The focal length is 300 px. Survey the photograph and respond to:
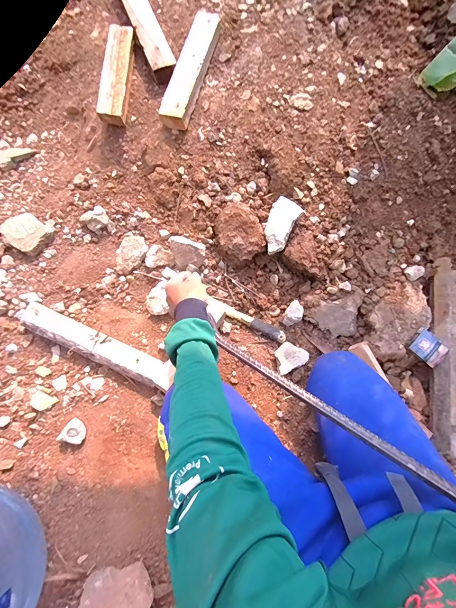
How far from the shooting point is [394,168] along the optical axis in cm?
70.6

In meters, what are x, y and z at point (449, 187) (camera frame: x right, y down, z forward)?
(0.545, -0.286, 0.742)

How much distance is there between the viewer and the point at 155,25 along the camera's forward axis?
71.6cm

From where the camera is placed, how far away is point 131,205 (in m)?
0.718

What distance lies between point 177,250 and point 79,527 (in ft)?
1.822

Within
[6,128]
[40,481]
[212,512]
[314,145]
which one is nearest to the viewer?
[212,512]

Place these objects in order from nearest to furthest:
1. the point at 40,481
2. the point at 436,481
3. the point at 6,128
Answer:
the point at 436,481
the point at 40,481
the point at 6,128

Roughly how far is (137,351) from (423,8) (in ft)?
3.434

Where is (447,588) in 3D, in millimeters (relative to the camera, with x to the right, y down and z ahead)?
(145, 189, 200)

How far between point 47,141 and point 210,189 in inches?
17.51

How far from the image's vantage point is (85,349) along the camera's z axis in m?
0.604

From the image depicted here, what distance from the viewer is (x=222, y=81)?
73.0 centimetres

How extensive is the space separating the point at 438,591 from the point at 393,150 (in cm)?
78.5

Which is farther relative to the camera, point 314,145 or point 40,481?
point 314,145

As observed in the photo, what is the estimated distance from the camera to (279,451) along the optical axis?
19.20 inches

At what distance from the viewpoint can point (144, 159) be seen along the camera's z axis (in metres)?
0.709

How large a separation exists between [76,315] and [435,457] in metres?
0.713

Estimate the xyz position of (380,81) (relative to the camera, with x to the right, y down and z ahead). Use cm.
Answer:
(36.1, -52.5, 71.1)

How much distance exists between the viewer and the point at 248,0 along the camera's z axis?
0.760 m

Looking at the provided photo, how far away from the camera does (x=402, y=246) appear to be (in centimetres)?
74.6

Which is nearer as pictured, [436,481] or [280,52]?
[436,481]

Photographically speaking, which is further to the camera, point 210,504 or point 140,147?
point 140,147

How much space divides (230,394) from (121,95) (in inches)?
27.69
